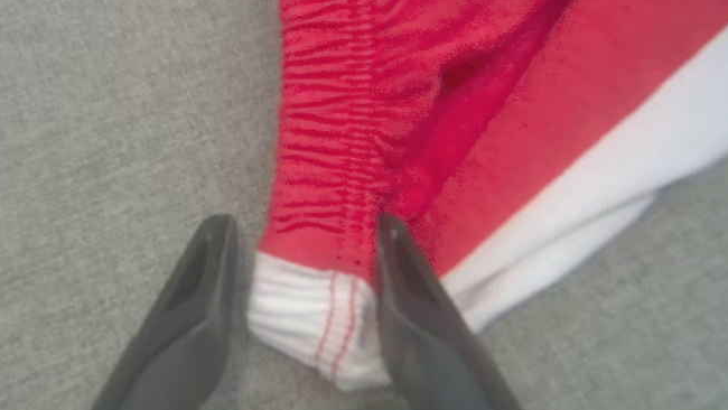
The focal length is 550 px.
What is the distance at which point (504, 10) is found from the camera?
0.390ft

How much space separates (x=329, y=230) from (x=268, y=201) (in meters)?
0.01

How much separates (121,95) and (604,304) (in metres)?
0.11

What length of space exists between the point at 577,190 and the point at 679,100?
0.097 ft

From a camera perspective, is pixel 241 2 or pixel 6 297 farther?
pixel 241 2

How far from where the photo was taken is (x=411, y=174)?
112mm

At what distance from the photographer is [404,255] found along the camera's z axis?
0.307 ft

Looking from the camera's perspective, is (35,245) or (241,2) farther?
(241,2)

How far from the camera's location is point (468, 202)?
0.11 m

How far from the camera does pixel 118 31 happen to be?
0.398ft

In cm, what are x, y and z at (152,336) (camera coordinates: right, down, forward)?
(-3.0, 1.9, 7.5)

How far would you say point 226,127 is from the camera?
113 mm

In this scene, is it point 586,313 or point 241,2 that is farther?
point 241,2

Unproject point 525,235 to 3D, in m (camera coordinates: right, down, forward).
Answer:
(0.030, 0.006, 0.104)

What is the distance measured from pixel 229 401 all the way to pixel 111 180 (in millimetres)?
49

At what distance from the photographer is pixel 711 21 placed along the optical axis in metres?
0.12

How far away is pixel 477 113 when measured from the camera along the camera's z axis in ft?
0.39

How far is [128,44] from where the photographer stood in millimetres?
120

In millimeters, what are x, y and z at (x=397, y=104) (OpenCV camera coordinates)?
(7, -20, 112)

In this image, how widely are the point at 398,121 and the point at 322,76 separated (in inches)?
0.71

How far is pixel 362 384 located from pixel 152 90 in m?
0.07
